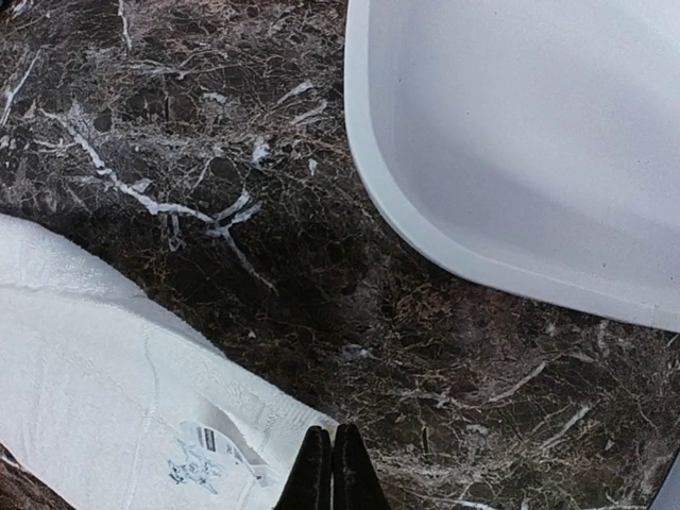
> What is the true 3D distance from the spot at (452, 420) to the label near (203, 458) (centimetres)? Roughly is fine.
Around 14 centimetres.
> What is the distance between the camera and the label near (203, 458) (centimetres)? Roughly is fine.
18 centimetres.
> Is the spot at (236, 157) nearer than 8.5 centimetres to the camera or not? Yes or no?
No.
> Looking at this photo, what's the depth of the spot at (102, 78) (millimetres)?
That's 199 millimetres.
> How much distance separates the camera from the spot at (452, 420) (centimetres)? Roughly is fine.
Its depth is about 18 centimetres.
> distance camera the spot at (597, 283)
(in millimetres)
The camera is 184 millimetres from the spot at (597, 283).
